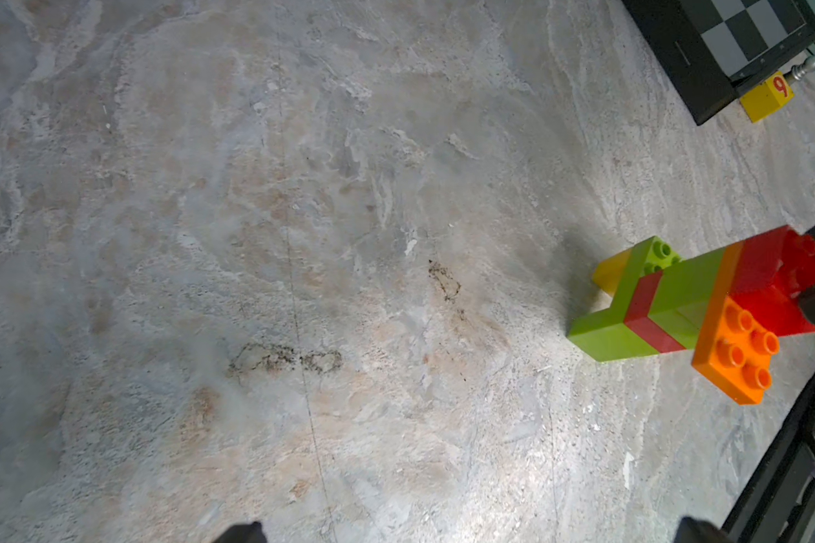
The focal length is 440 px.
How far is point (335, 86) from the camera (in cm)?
27.8
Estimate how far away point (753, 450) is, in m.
0.35
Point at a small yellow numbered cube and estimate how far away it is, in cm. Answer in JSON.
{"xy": [770, 95], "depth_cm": 41.0}
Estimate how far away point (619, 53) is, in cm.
38.2
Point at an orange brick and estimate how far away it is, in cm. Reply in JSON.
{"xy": [735, 348], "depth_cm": 20.0}
